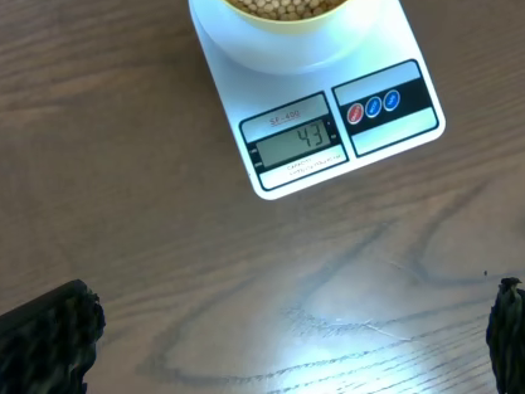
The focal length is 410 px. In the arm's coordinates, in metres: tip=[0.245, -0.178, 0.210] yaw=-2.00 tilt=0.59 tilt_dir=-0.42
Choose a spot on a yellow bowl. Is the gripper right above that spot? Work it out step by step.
Yellow bowl: at (293, 27)
Going straight down, the gripper lands at: (297, 252)
Gap right in the picture ~ -0.004 m
Gap up in the picture ~ 0.142 m
Picture right, in the arm's axes = (cos(yaw), sin(yaw)) = (cos(-2.00), sin(-2.00)) = (-0.416, -0.909)
Picture up, in the arm's axes = (-sin(yaw), cos(yaw)) = (0.909, -0.416)
Move = gap right * picture right + gap up * picture up = -0.004 * (-0.416, -0.909) + 0.142 * (0.909, -0.416) = (0.131, -0.055) m
Target = tip + move = (0.245, -0.178) + (0.131, -0.055) = (0.376, -0.233) m
Distance to move = sqrt(0.131**2 + (-0.055)**2) = 0.142 m
Lined up (within 0.02 m)? 0.142 >= 0.02, so no
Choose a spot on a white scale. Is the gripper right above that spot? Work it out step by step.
White scale: at (327, 92)
Going straight down, the gripper lands at: (297, 252)
Gap right in the picture ~ 0.021 m
Gap up in the picture ~ 0.117 m
Picture right, in the arm's axes = (cos(yaw), sin(yaw)) = (cos(-2.00), sin(-2.00)) = (-0.416, -0.909)
Picture up, in the arm's axes = (-sin(yaw), cos(yaw)) = (0.909, -0.416)
Move = gap right * picture right + gap up * picture up = 0.021 * (-0.416, -0.909) + 0.117 * (0.909, -0.416) = (0.098, -0.068) m
Target = tip + move = (0.245, -0.178) + (0.098, -0.068) = (0.343, -0.246) m
Distance to move = sqrt(0.098**2 + (-0.068)**2) = 0.119 m
Lined up (within 0.02 m)? 0.119 >= 0.02, so no
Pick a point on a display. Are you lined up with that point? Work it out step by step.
Display: at (305, 137)
Going straight down, the gripper lands at: (297, 252)
Gap right in the picture ~ 0.004 m
Gap up in the picture ~ 0.084 m
Picture right, in the arm's axes = (cos(yaw), sin(yaw)) = (cos(-2.00), sin(-2.00)) = (-0.416, -0.909)
Picture up, in the arm's axes = (-sin(yaw), cos(yaw)) = (0.909, -0.416)
Move = gap right * picture right + gap up * picture up = 0.004 * (-0.416, -0.909) + 0.084 * (0.909, -0.416) = (0.075, -0.039) m
Target = tip + move = (0.245, -0.178) + (0.075, -0.039) = (0.320, -0.217) m
Distance to move = sqrt(0.075**2 + (-0.039)**2) = 0.085 m
Lined up (within 0.02 m)? 0.085 >= 0.02, so no
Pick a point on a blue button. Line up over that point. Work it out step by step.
Blue button: at (392, 97)
Going straight down, the gripper lands at: (297, 252)
Gap right in the picture ~ 0.068 m
Gap up in the picture ~ 0.115 m
Picture right, in the arm's axes = (cos(yaw), sin(yaw)) = (cos(-2.00), sin(-2.00)) = (-0.416, -0.909)
Picture up, in the arm's axes = (-sin(yaw), cos(yaw)) = (0.909, -0.416)
Move = gap right * picture right + gap up * picture up = 0.068 * (-0.416, -0.909) + 0.115 * (0.909, -0.416) = (0.076, -0.110) m
Target = tip + move = (0.245, -0.178) + (0.076, -0.110) = (0.321, -0.288) m
Distance to move = sqrt(0.076**2 + (-0.110)**2) = 0.134 m
Lined up to begin with (within 0.02 m)? 0.134 >= 0.02, so no
